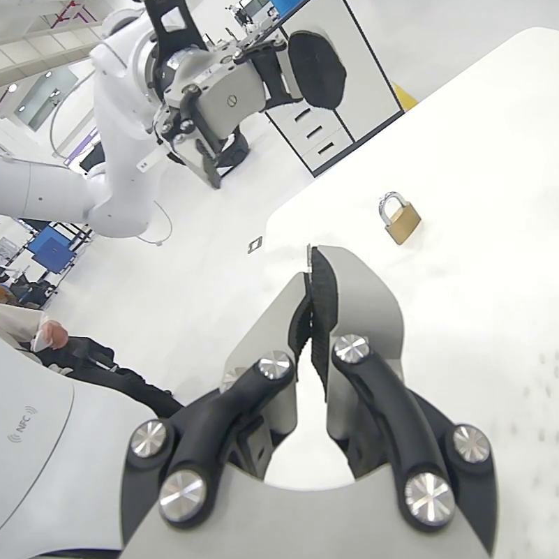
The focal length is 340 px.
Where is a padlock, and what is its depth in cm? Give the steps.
Position in the image: (399, 220)
Edges: (385, 227), (410, 202)
Span in pixels = sqrt((410 - 385)^2 + (227 - 202)^2) = 35 px
Real span: about 4.2 cm
Distance = focal length * real span / span in pixels = 340 * 4.2 / 35 = 40.8 cm
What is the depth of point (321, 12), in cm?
164.5
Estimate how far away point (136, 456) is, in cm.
6.7
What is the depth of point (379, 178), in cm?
54.5
